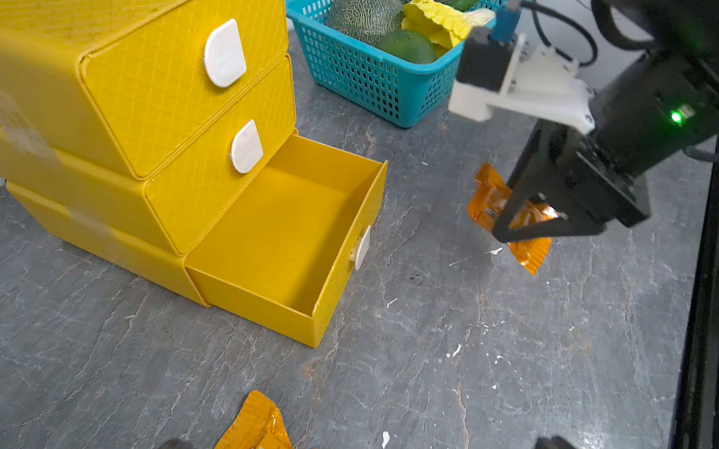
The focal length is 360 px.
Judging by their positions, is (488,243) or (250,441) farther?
(488,243)

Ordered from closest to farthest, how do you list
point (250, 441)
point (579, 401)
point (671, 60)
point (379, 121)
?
point (671, 60) < point (250, 441) < point (579, 401) < point (379, 121)

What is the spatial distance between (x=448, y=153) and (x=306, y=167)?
0.200 meters

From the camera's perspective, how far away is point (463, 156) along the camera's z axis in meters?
0.497

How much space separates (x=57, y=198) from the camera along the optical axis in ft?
0.986

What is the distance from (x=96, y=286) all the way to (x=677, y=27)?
1.516 feet

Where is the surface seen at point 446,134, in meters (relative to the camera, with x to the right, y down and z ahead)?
(0.125, -0.119, 0.528)

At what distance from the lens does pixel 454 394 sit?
0.301 meters

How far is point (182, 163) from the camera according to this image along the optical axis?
0.255m

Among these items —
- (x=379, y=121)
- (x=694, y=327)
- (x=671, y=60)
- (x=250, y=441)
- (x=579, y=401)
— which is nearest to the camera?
(x=671, y=60)

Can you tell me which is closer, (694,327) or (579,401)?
(579,401)

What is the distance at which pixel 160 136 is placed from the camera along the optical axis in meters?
0.230

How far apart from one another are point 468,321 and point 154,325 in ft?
0.972

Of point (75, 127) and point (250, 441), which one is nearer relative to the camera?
point (75, 127)

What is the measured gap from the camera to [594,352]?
0.329 m

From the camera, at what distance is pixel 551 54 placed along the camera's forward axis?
9.25 inches

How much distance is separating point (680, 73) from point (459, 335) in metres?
0.236

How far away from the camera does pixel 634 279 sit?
1.249ft

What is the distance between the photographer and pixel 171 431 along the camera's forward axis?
0.912ft

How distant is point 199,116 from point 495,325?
303 mm

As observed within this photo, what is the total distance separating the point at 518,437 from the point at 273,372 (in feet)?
0.686

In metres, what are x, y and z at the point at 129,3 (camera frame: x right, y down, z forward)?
(-0.136, -0.122, 0.223)

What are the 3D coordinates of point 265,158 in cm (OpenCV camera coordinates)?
(-9.1, -5.8, 35.5)
